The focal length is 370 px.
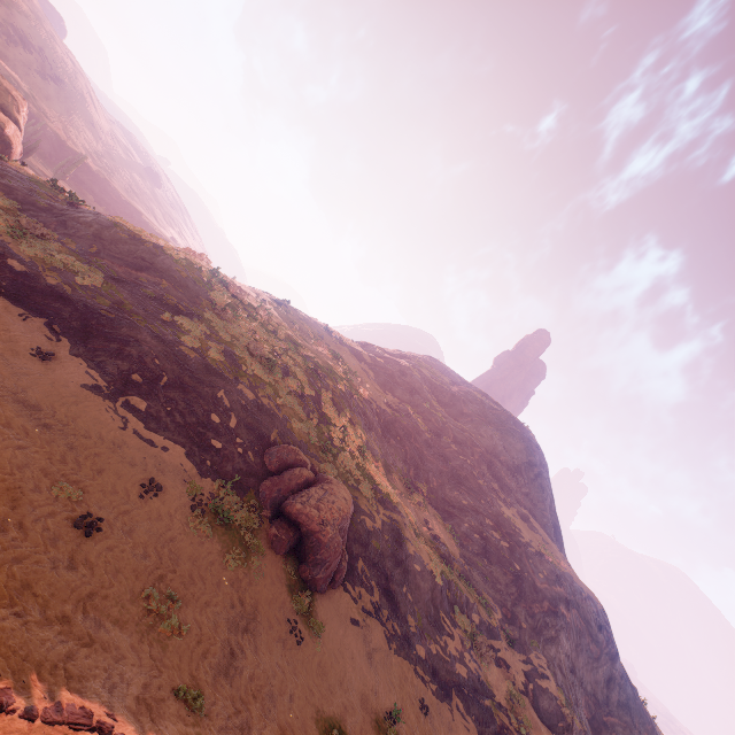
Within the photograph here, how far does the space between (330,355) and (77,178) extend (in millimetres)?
57394

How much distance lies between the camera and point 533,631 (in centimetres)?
2441

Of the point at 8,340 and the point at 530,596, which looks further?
the point at 530,596

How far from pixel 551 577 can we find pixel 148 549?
3086 centimetres

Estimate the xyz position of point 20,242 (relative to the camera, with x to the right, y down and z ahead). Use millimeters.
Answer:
(-13234, -4747, 14000)

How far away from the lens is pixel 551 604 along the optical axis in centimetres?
2714

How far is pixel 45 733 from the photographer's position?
14.3ft

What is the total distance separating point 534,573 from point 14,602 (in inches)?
1242

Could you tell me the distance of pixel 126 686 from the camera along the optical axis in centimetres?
601

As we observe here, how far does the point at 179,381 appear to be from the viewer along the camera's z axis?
1441 cm

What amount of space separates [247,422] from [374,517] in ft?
27.1

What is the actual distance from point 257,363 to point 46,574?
12930mm

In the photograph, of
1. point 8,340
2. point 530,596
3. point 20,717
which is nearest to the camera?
point 20,717

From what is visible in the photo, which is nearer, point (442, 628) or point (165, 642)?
point (165, 642)

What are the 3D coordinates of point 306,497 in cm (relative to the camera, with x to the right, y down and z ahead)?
(-241, 512, 1442)

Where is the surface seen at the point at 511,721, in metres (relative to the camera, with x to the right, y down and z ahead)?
(6.69, 16.45, 17.06)

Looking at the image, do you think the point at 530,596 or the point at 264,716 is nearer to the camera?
the point at 264,716

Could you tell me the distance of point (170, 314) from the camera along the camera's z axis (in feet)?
53.7

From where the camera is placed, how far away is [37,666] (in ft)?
17.0

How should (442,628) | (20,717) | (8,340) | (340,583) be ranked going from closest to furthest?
(20,717)
(8,340)
(340,583)
(442,628)

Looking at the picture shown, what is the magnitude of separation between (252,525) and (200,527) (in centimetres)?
209

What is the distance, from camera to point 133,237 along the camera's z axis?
19.7 meters

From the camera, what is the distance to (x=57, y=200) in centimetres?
1878
